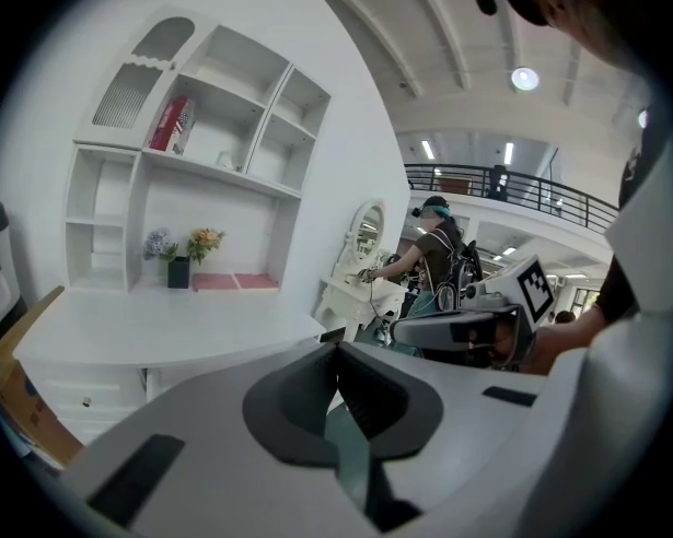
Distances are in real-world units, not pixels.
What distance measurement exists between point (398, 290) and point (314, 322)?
1270mm

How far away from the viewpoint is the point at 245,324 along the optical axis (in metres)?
0.518

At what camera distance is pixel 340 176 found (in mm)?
1233

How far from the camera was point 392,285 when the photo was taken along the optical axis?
181.4 centimetres

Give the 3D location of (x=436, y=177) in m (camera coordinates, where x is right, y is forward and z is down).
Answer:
(2.843, 3.916, -2.608)

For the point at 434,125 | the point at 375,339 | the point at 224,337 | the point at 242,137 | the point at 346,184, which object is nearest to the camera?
the point at 224,337

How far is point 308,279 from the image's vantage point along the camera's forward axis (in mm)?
1320

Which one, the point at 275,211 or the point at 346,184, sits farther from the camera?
the point at 346,184

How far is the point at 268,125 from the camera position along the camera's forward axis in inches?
24.25

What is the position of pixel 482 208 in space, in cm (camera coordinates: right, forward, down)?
(346.2, 302.3, -143.8)

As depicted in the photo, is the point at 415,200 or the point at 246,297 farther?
the point at 415,200

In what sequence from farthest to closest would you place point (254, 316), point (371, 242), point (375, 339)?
point (375, 339), point (371, 242), point (254, 316)

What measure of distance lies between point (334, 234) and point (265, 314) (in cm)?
93.9

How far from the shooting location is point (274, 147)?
2.583 ft

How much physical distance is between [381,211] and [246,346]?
1.704 metres

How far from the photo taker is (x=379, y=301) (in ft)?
4.410

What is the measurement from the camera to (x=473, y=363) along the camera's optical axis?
0.131m

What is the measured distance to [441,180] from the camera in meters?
3.872

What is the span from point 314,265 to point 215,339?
38.53 inches

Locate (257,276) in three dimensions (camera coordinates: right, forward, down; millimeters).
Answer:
(-481, 949, 44)

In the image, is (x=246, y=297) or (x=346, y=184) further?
(x=346, y=184)

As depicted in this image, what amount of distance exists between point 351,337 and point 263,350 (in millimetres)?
874

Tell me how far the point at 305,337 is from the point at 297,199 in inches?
26.04
